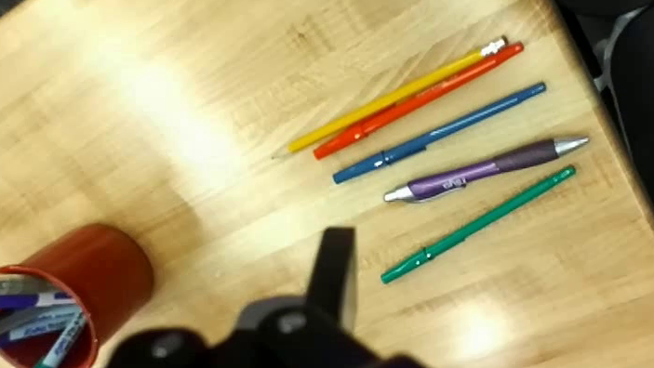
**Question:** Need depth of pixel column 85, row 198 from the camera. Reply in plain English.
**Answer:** Measured from the camera, pixel column 85, row 198 is 541 millimeters away.

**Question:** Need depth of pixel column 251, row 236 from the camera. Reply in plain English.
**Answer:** Measured from the camera, pixel column 251, row 236 is 506 millimeters away.

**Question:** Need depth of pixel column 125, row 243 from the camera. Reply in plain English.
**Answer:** Measured from the camera, pixel column 125, row 243 is 531 millimeters away.

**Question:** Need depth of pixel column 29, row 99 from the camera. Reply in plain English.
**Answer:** Measured from the camera, pixel column 29, row 99 is 523 millimeters away.

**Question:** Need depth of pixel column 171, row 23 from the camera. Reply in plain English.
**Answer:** Measured from the camera, pixel column 171, row 23 is 465 millimeters away.

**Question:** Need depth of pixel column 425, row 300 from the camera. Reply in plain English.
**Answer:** Measured from the camera, pixel column 425, row 300 is 480 millimeters away.

